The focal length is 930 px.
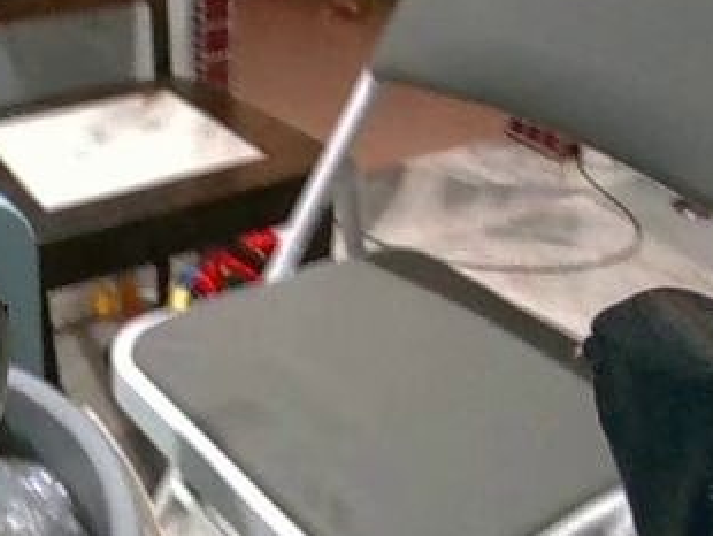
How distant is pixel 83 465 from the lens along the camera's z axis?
453mm

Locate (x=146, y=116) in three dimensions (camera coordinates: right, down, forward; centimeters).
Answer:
(-28.0, -20.2, 122.0)

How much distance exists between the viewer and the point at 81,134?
3.804 ft

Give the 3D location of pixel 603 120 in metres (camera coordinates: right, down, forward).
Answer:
(0.204, -0.122, 0.809)

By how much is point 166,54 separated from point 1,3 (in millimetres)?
250

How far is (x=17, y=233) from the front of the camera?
0.577 m

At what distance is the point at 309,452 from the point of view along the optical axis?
71.8 centimetres

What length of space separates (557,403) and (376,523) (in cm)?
23.0

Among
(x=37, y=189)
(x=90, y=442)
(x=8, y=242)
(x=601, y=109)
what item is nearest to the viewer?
(x=90, y=442)

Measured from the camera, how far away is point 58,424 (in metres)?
0.467

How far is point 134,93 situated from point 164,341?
0.567 meters

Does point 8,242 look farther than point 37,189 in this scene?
No

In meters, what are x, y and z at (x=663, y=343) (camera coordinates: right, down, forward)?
(0.030, 0.008, 0.096)

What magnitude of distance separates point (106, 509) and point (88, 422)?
62mm

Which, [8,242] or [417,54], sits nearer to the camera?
[8,242]

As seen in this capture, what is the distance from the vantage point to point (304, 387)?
0.791 metres

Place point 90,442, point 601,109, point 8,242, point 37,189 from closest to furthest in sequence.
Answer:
point 90,442
point 8,242
point 601,109
point 37,189

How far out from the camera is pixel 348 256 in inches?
39.77

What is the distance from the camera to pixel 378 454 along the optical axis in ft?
2.375

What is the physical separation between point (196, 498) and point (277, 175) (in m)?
0.433

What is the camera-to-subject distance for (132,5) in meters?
1.399

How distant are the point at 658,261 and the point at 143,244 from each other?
3.844ft
